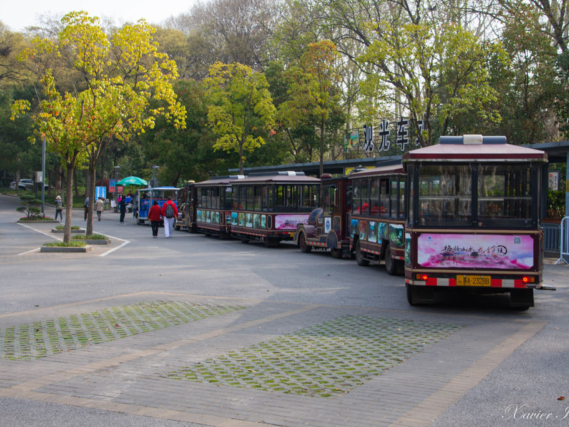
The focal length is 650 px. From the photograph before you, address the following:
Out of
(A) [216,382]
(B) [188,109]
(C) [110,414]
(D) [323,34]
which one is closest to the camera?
(C) [110,414]

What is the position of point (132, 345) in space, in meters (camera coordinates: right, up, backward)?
(-1.83, -1.58, -7.77)

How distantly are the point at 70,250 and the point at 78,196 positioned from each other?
53.9 metres

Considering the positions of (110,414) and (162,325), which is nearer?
(110,414)

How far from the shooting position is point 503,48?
27493mm

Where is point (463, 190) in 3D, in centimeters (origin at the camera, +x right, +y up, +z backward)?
(284, 36, -1028)

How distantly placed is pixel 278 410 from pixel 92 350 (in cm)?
299

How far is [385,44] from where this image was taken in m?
24.4

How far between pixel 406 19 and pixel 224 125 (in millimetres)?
11287

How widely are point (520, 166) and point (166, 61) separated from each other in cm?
1621

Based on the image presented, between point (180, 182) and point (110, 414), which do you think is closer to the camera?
point (110, 414)

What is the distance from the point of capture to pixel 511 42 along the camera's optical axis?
28538mm

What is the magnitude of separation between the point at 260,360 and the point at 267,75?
36.3m

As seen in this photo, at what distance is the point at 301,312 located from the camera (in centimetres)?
1004

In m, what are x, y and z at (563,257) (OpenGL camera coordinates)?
(7.91, -1.26, -18.29)

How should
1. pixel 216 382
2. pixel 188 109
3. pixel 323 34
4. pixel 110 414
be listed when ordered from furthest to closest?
pixel 188 109 → pixel 323 34 → pixel 216 382 → pixel 110 414

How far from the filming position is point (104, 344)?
25.6ft

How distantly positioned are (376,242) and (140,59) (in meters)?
11.7

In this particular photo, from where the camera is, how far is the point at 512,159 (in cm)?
1012

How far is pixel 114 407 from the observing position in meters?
5.49

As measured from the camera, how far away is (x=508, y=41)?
94.5ft

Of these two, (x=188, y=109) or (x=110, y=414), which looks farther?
(x=188, y=109)

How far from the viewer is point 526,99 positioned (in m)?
28.6
